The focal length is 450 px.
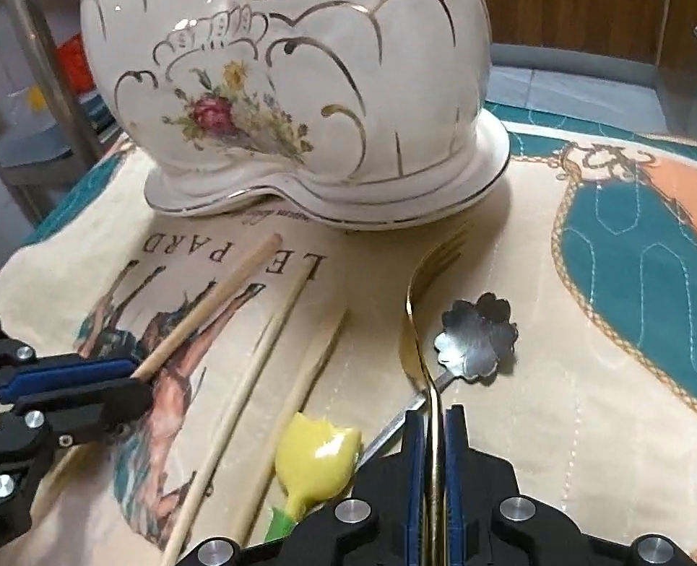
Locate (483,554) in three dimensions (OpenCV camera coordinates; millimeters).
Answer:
(22, 48, 65)

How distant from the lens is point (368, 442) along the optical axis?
12.8 centimetres

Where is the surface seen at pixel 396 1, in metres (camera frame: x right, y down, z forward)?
(0.010, -0.079, 0.107)

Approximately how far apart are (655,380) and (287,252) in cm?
15.1

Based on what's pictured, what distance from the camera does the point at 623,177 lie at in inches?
6.88

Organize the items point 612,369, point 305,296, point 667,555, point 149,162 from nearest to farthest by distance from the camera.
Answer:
point 667,555
point 612,369
point 305,296
point 149,162

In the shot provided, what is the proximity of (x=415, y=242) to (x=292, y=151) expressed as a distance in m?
0.061

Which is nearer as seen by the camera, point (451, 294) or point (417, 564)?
point (417, 564)

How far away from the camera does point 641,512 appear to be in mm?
89

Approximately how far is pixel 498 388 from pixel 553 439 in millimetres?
24

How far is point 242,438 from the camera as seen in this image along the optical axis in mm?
139

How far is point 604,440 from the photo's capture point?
0.107 m

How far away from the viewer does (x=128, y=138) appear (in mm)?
315

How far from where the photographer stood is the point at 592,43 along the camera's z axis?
1.165 meters

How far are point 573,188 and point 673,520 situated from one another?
0.146 m

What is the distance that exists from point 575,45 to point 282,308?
1.513 metres

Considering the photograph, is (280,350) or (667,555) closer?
(667,555)

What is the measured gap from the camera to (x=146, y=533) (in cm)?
12.1

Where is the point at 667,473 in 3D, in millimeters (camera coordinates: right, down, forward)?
(88, 54, 94)

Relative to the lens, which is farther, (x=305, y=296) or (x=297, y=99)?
(x=305, y=296)

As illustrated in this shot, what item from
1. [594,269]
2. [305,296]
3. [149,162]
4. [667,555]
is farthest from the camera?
[149,162]

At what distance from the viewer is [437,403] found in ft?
0.415
